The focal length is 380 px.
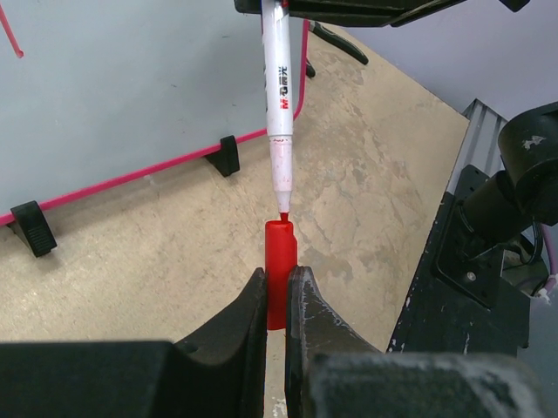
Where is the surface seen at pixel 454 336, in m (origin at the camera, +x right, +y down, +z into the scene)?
(0.154, 0.112, 0.315)

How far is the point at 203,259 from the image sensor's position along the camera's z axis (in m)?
0.283

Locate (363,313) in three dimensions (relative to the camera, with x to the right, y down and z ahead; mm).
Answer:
(69, 86, 303)

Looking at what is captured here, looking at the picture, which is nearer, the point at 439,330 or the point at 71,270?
the point at 71,270

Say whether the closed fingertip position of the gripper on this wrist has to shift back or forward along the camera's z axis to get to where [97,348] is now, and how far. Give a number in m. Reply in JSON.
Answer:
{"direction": "back", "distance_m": 0.112}

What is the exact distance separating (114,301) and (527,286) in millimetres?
393

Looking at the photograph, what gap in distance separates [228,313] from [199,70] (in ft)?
0.731

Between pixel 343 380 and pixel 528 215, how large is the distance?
0.371 metres

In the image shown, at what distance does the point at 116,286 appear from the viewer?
25.2 cm

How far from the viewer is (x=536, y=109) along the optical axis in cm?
32.1

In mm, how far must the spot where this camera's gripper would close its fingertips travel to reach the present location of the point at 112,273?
157

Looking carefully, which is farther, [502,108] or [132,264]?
[502,108]

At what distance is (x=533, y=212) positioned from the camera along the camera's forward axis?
315mm

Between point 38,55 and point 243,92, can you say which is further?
point 243,92

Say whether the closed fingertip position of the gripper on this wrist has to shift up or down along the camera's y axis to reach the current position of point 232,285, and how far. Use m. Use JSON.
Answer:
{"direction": "down", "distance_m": 0.031}

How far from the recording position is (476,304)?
0.342 m

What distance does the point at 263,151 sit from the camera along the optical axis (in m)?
0.371

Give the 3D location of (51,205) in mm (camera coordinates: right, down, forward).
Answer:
(-143, -2, 246)

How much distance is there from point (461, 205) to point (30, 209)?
1.272 feet

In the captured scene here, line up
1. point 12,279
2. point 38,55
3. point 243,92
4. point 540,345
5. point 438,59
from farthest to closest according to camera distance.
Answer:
1. point 438,59
2. point 540,345
3. point 243,92
4. point 12,279
5. point 38,55

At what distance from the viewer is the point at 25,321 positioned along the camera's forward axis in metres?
0.224

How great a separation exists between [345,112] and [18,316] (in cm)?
37.8

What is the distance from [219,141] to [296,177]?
0.086m

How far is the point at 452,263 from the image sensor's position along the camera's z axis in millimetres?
357

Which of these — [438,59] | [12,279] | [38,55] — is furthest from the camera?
[438,59]

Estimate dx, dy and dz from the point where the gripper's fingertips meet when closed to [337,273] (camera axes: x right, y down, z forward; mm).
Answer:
(48, 30, 169)

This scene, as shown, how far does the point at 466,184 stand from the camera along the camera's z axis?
0.445 meters
